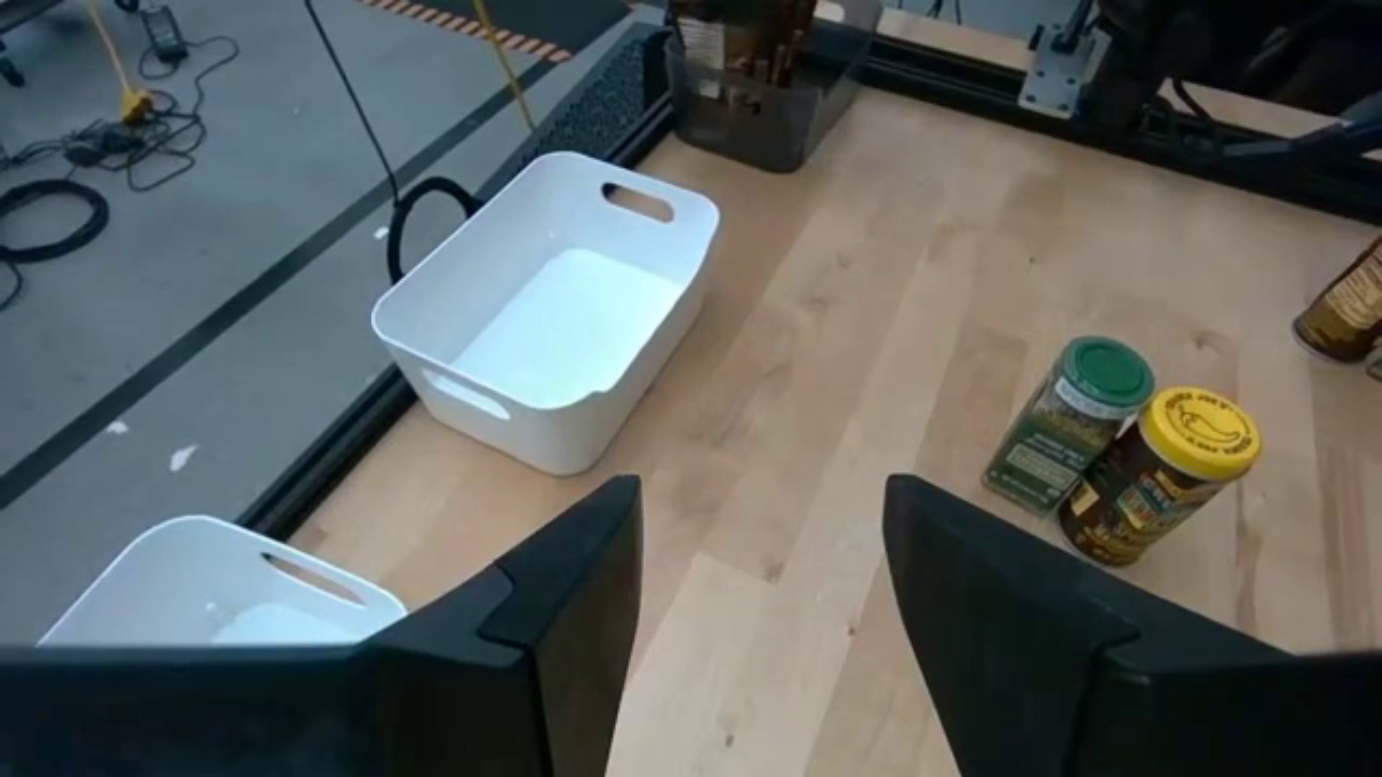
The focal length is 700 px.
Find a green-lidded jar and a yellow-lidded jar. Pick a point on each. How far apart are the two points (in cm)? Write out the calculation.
Green-lidded jar: pixel (1095, 387), depth: about 33.9 cm
Yellow-lidded jar: pixel (1188, 450), depth: about 31.7 cm
Offset across the image: about 4.2 cm
Depth offset = 33.9 - 31.7 = 2.2 cm
Straight-line distance = sqrt(offset across the image^2 + depth offset^2) = sqrt(4.2^2 + 2.2^2) = 4.7 cm
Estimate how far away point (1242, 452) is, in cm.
31.5
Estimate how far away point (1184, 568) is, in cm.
39.6
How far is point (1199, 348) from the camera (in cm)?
50.4
